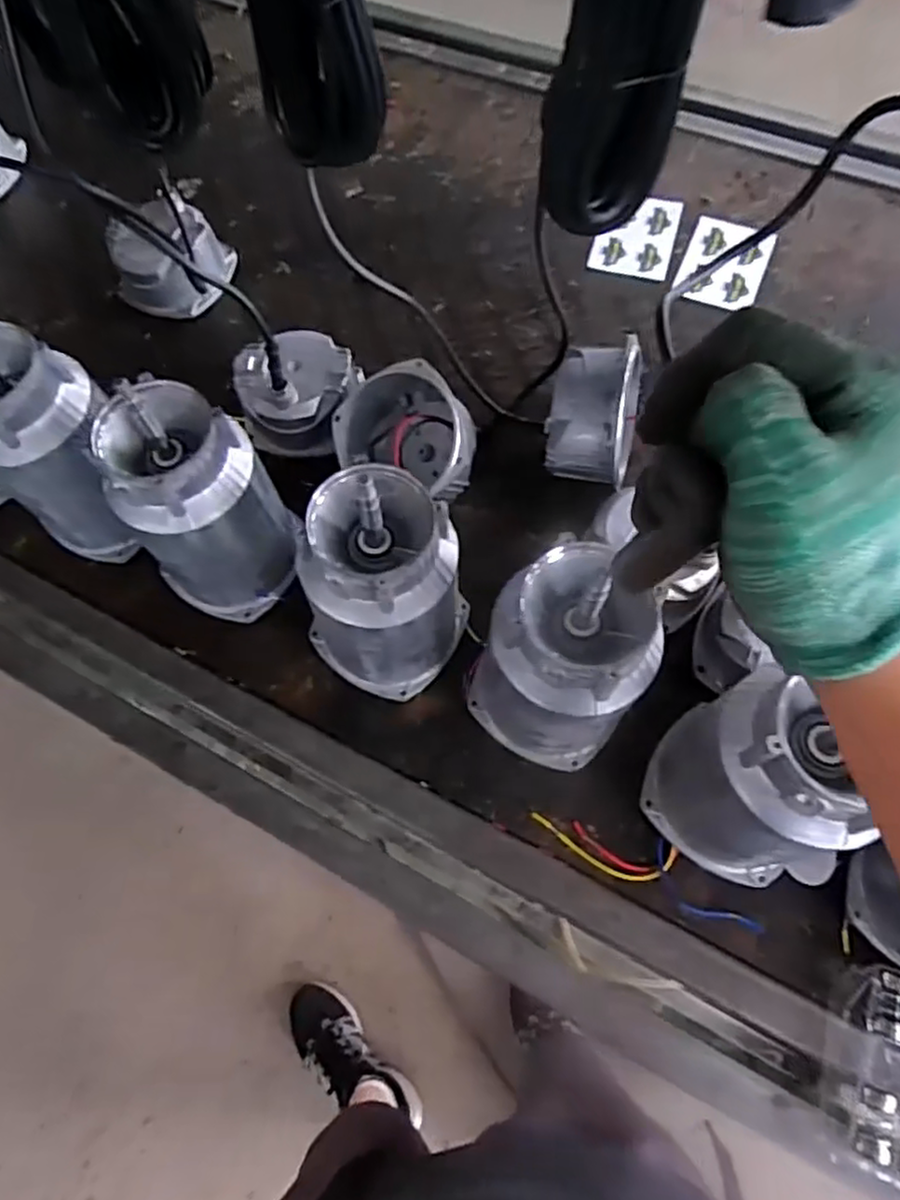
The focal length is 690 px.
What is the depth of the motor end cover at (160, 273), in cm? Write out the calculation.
Endpoints: (108, 255), (238, 255)
True span ≈ 15.7 cm
Apparent span = 238 − 108 = 130 px
Distance from the camera = focal length × true span / apparent span = 690 × 15.7 / 130 = 83.3 cm
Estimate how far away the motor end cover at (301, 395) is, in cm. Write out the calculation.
Endpoints: (232, 377), (364, 377)
True span ≈ 14.1 cm
Apparent span = 364 − 232 = 132 px
Distance from the camera = focal length × true span / apparent span = 690 × 14.1 / 132 = 73.7 cm
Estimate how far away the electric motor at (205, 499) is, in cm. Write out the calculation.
Endpoints: (118, 384), (277, 602)
True span ≈ 23.4 cm
Apparent span = √((277 − 118)² + (602 − 384)²) = 270 px
Distance from the camera = focal length × true span / apparent span = 690 × 23.4 / 270 = 59.8 cm
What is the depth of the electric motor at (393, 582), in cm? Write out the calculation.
Endpoints: (382, 465), (382, 699)
True span ≈ 19.2 cm
Apparent span = 699 − 465 = 234 px
Distance from the camera = focal length × true span / apparent span = 690 × 19.2 / 234 = 56.6 cm
